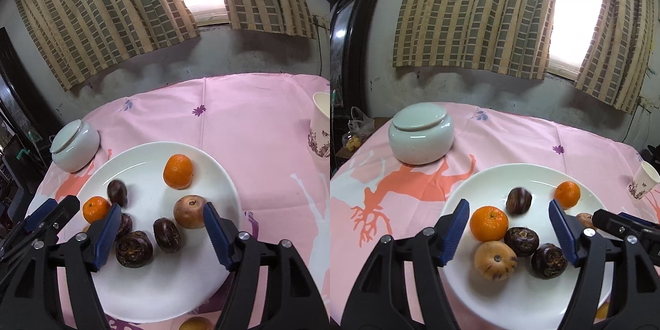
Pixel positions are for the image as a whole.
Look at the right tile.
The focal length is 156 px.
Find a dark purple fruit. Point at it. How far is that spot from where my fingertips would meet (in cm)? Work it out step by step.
Where the fingertips would meet: pixel (508, 201), depth ≈ 13.1 cm
Dark purple fruit: pixel (519, 201), depth ≈ 19.3 cm
Ahead = object depth − fingertip depth = 19.3 − 13.1 = 6.2 cm
Right of the fingertips ≈ 1.5 cm
Down from the fingertips ≈ 1.7 cm
Total distance = √(ahead² + right² + down²) = √(6.2² + 1.5² + 1.7²) = 6.6 cm
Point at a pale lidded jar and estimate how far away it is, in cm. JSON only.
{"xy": [421, 138], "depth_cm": 22.6}
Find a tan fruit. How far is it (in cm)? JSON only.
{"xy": [495, 260], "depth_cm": 13.3}
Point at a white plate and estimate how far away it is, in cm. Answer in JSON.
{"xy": [462, 193], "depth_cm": 20.3}
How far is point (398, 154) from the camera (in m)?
0.23
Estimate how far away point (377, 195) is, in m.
0.18
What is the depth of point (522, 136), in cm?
38.7
